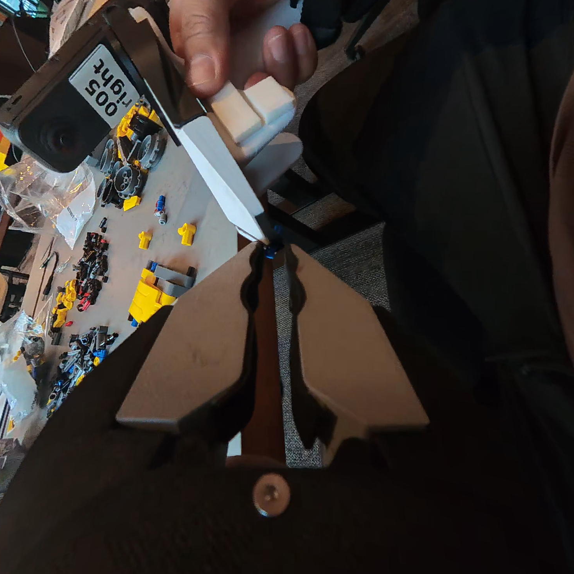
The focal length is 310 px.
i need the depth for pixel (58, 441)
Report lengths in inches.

Depth: 2.4 in.

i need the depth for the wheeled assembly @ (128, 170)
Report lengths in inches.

Depth: 13.5 in.

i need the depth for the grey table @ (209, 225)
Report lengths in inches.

Depth: 8.9 in.

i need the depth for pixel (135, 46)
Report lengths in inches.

Depth: 5.2 in.

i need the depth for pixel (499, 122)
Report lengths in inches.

Depth: 7.5 in.

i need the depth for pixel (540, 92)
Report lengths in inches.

Depth: 7.2 in.

